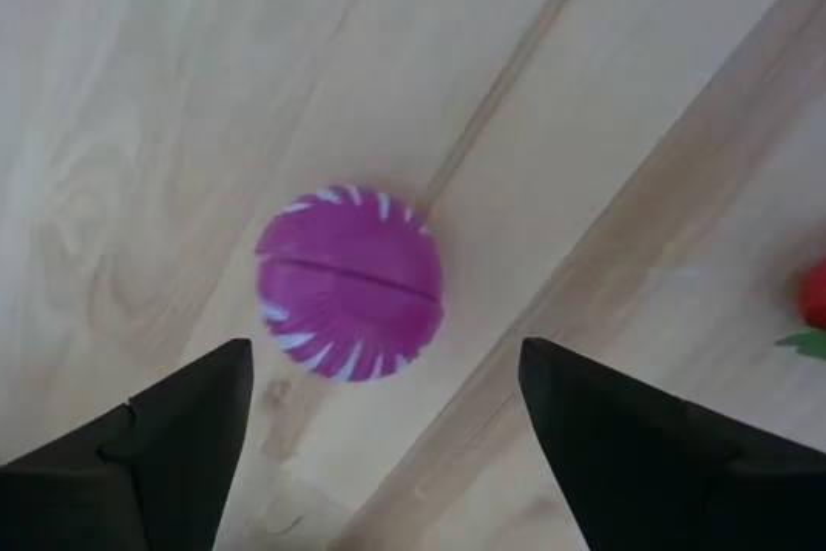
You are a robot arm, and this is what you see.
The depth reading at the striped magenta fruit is 5.0 inches.
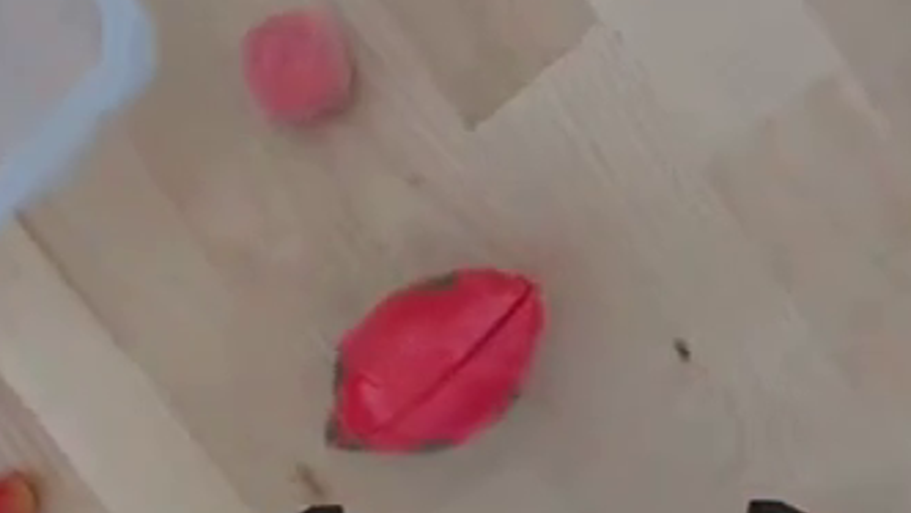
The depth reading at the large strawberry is 9.5 inches.
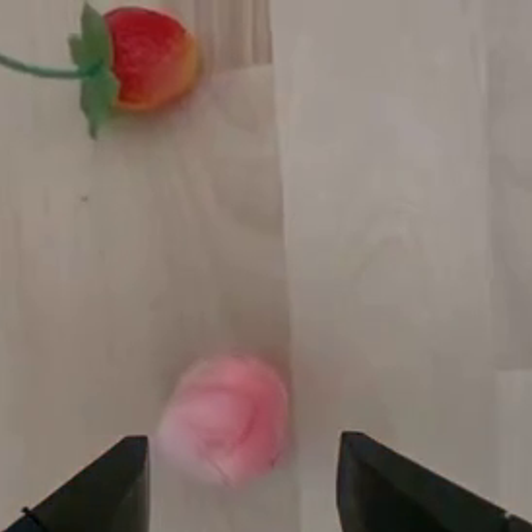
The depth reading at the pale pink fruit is 5.5 inches.
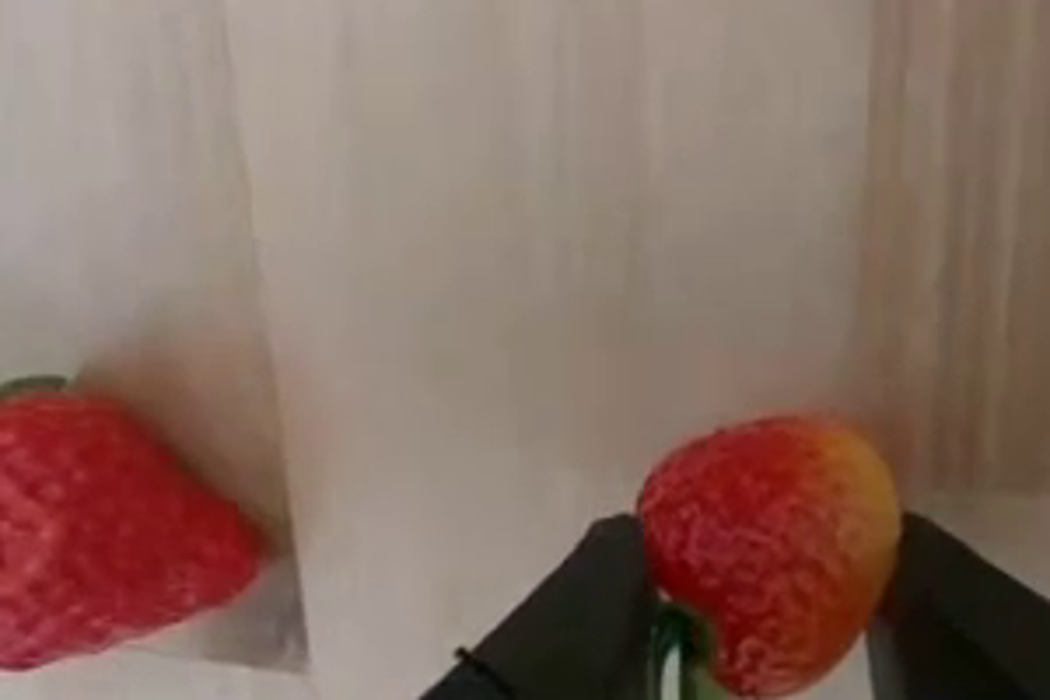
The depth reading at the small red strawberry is 3.6 inches.
